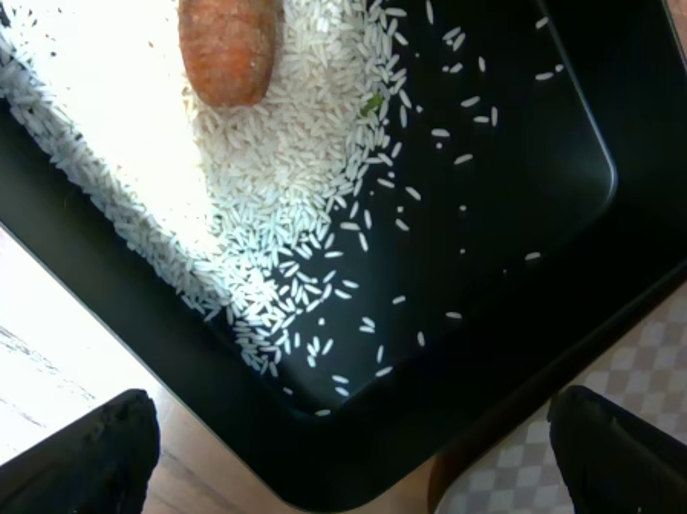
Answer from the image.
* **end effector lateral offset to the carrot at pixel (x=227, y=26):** Left: 3.2 cm.
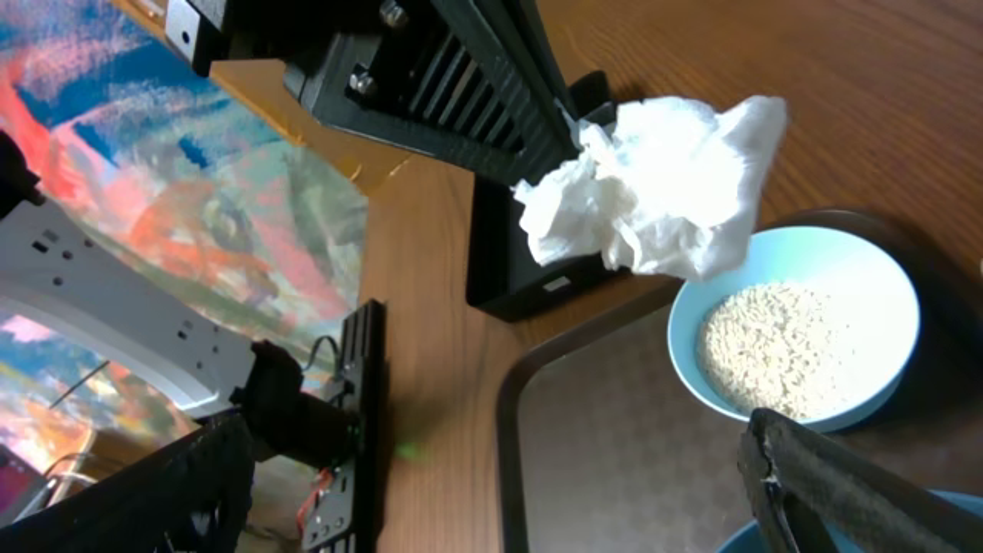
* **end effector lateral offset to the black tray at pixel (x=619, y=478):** Right: 8.6 cm.
